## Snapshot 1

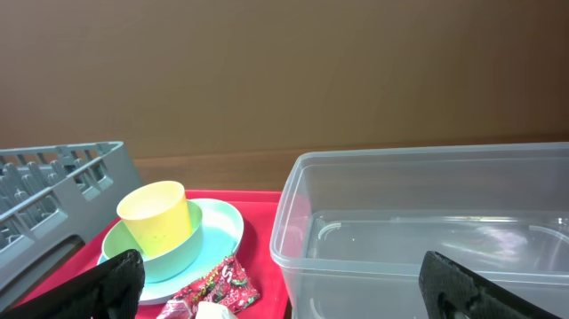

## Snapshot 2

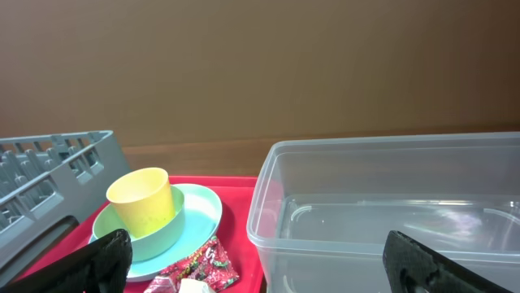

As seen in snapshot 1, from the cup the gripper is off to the right.
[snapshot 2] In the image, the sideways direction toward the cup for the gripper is left.
